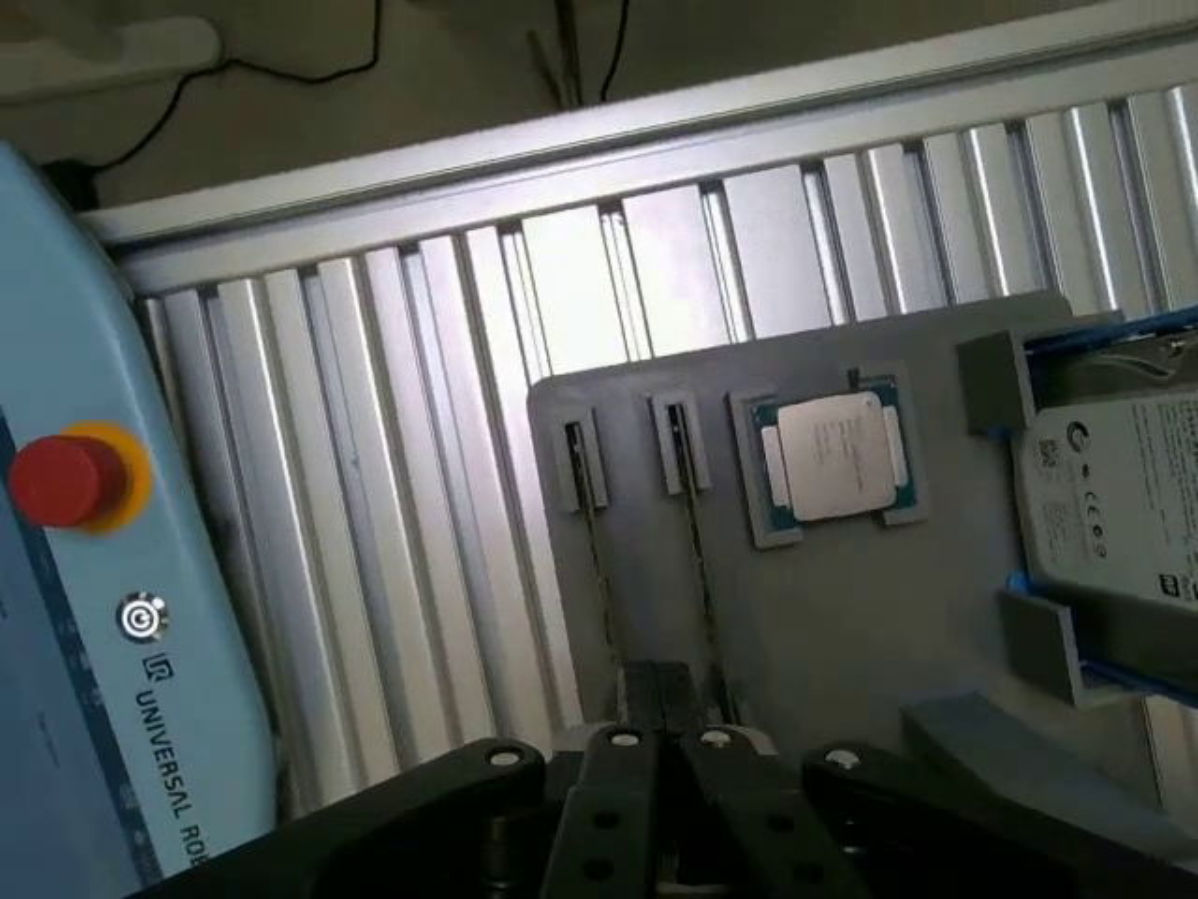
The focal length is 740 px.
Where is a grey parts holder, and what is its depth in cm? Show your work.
Location: (863, 618)
Opposite edges: (566, 619), (1016, 541)
Size in pixels = sqrt((1016 - 566)^2 + (619 - 541)^2) = 457 px
Actual size: about 17.2 cm
Depth = focal length * actual size / size in pixels = 740 * 17.2 / 457 = 27.9 cm
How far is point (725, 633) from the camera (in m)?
0.28
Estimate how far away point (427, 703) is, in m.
0.28
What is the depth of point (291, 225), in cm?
29.1
